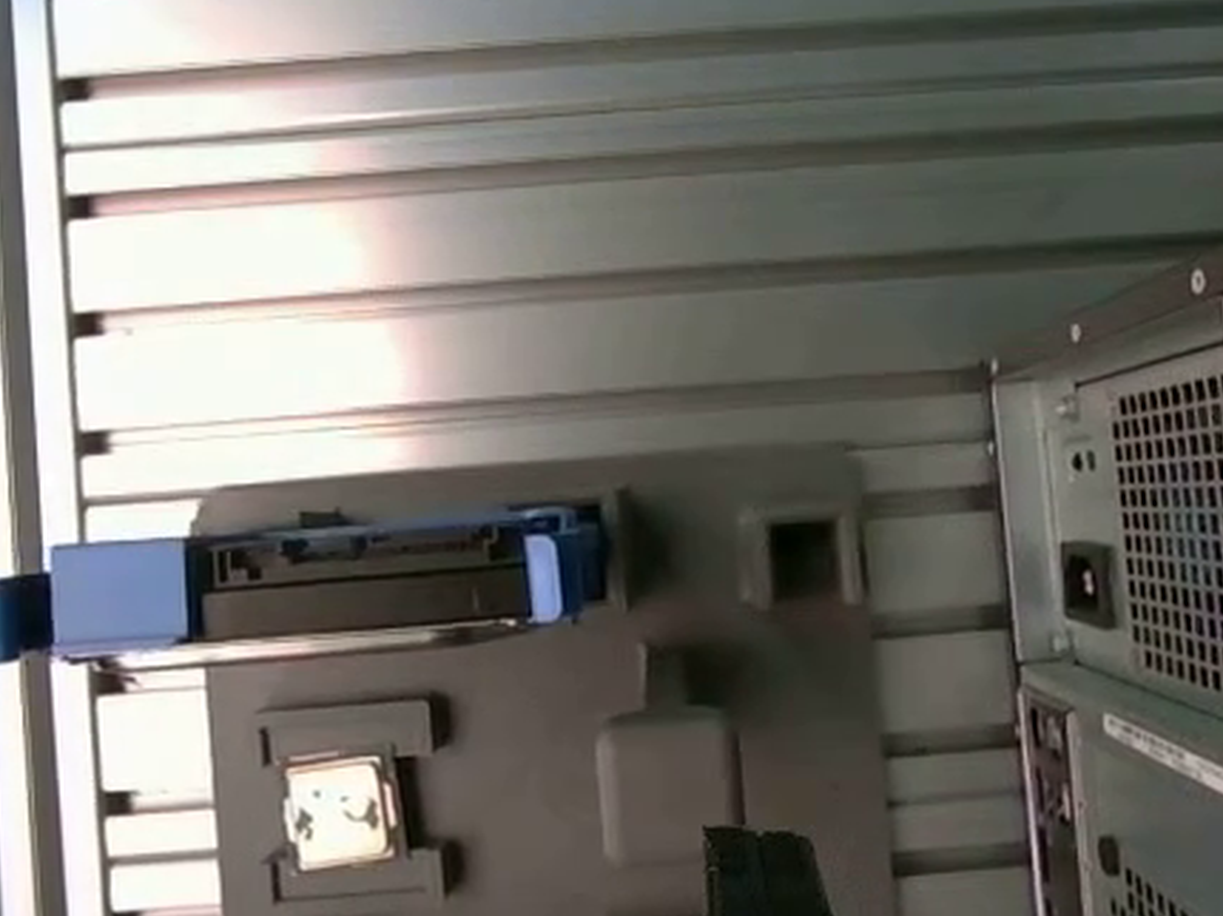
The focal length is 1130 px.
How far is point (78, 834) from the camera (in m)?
0.369
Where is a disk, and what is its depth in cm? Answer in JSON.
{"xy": [351, 581], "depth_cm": 21.9}
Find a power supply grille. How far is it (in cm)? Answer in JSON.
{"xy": [1193, 604], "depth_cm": 27.1}
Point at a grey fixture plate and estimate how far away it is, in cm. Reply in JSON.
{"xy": [709, 743], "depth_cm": 22.9}
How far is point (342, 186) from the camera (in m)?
0.376
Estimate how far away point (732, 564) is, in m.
0.369
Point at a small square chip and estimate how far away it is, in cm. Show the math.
Pixel: (337, 809)
Edge pixels: (286, 820), (399, 805)
Span in pixels = √((399 − 286)² + (820 − 805)²) = 114 px
Physical span ≈ 3.6 cm
Depth = focal length × physical span / span in pixels = 1130 × 3.6 / 114 = 35.7 cm
